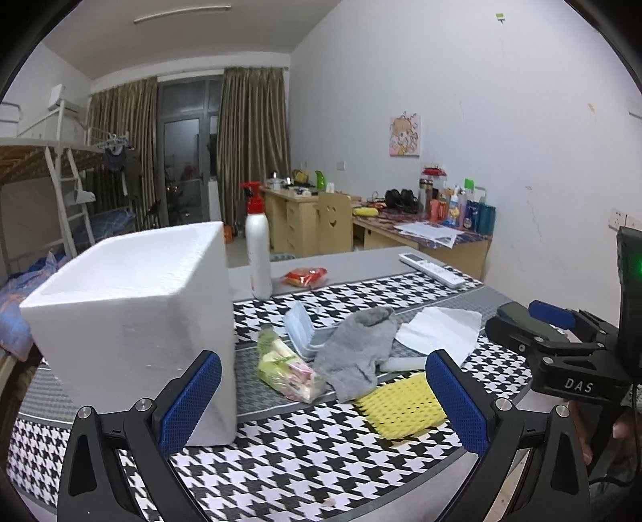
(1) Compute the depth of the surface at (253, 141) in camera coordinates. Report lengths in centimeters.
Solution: Around 312.0 centimeters.
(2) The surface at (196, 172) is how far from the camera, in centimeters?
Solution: Around 309.4 centimeters.
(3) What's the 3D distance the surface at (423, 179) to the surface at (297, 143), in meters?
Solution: Around 2.481 meters.
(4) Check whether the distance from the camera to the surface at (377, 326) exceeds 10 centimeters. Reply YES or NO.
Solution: YES.
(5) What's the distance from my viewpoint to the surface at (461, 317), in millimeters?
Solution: Around 361 millimeters.
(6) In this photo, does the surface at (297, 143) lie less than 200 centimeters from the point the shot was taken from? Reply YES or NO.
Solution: NO.
